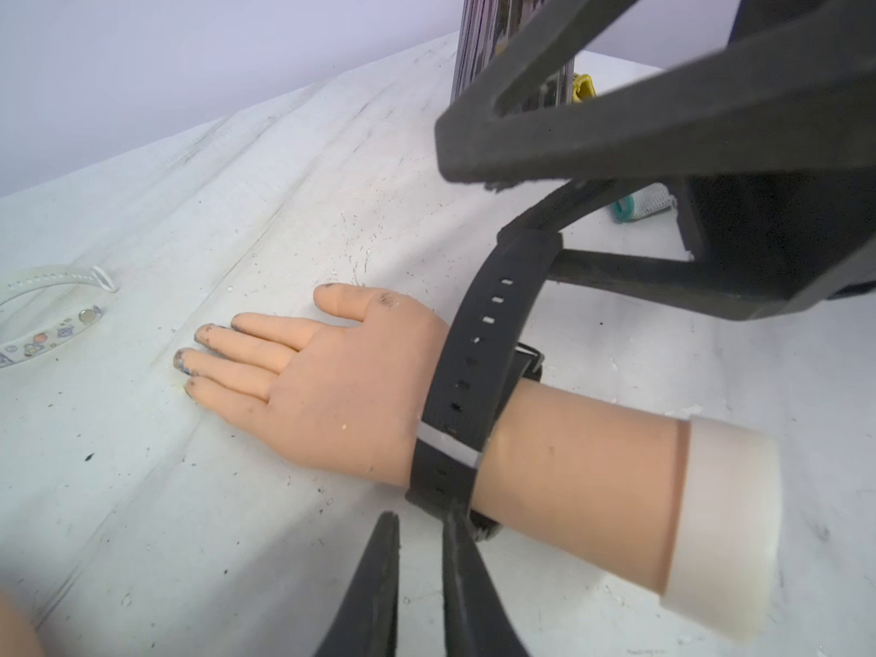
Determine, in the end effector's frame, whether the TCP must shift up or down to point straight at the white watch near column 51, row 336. For pointing at the white watch near column 51, row 336, the required vertical shift in the tool frame is down.
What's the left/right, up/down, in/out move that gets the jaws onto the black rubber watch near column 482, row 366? The move is 1.7cm to the right, 2.8cm up and 3.1cm forward.
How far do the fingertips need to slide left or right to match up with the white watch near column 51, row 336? It comes to 23.0cm to the left.
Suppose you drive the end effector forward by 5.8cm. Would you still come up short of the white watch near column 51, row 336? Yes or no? yes
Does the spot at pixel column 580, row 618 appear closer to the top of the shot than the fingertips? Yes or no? No.
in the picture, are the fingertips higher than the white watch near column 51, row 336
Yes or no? No.
